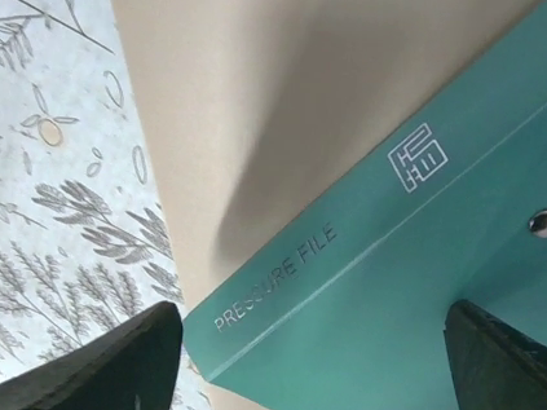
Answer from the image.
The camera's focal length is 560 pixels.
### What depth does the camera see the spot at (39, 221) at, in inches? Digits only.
8.6

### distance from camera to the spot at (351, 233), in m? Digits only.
0.140

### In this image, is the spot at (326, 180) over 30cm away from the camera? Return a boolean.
false

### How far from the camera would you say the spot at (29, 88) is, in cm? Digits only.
19.1

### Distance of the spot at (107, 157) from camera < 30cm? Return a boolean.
true

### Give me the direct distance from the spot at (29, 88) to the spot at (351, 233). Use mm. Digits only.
120

